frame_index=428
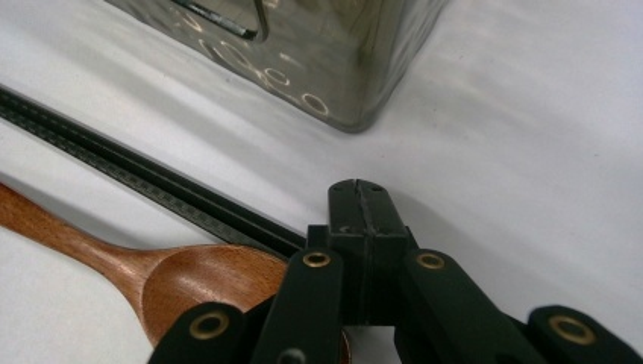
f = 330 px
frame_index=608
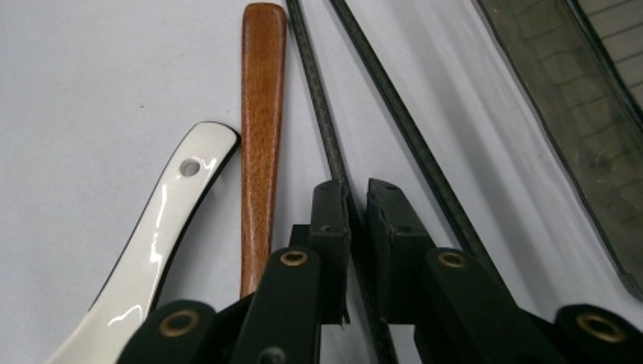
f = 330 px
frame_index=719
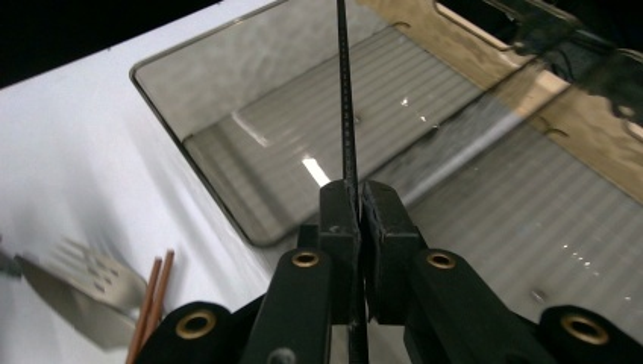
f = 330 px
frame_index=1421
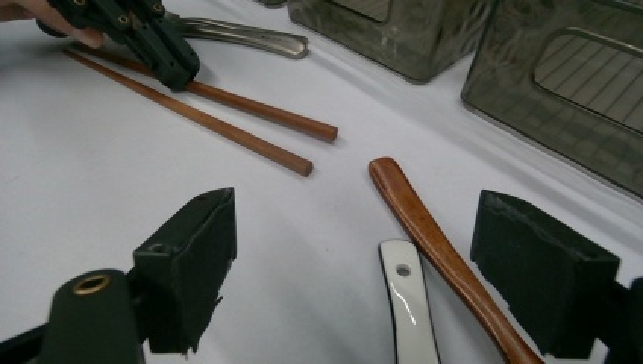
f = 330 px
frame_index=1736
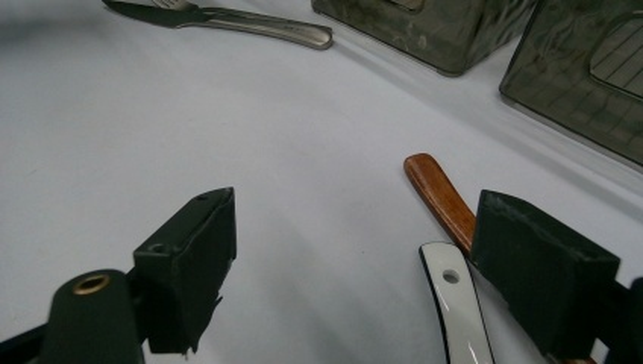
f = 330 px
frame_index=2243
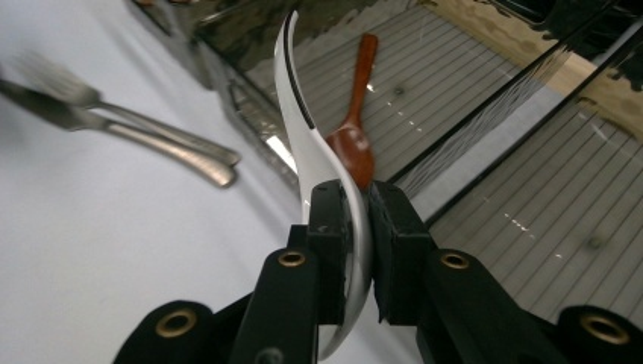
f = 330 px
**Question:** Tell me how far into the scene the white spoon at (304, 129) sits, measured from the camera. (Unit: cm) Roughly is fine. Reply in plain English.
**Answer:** The camera's distance to the white spoon at (304, 129) comes out to 11 centimeters.

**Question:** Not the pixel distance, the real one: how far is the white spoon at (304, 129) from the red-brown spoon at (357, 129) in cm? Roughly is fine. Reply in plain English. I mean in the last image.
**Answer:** From the white spoon at (304, 129) to the red-brown spoon at (357, 129) it is 13 centimeters.

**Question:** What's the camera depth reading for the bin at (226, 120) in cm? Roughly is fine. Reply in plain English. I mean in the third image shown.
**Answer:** The distance between the lens and the bin at (226, 120) is 28 centimeters.

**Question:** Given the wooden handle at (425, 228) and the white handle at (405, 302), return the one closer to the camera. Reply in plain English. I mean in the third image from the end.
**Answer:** Of the wooden handle at (425, 228) and the white handle at (405, 302), the lower depth value goes to the white handle.

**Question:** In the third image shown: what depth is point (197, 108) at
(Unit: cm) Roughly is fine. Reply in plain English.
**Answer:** The image puts point (197, 108) at a depth of 26 centimeters.

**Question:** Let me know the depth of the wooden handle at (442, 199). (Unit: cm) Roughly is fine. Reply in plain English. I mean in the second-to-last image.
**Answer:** From the look of it, the wooden handle at (442, 199) is 15 centimeters from the camera.

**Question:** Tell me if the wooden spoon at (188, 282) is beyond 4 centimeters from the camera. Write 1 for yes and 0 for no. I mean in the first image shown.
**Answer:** 1

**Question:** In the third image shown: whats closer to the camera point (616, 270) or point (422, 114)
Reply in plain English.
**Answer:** Between point (616, 270) and point (422, 114), the one more in the foreground is point (616, 270).

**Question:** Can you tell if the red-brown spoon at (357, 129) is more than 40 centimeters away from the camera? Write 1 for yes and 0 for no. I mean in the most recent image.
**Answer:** 0

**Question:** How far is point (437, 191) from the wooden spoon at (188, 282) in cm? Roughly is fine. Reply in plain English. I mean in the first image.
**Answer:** Going straight from point (437, 191) to the wooden spoon at (188, 282) covers 9 centimeters.

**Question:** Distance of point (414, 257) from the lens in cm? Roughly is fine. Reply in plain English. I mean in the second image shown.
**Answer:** From the look of it, point (414, 257) is 7 centimeters from the camera.

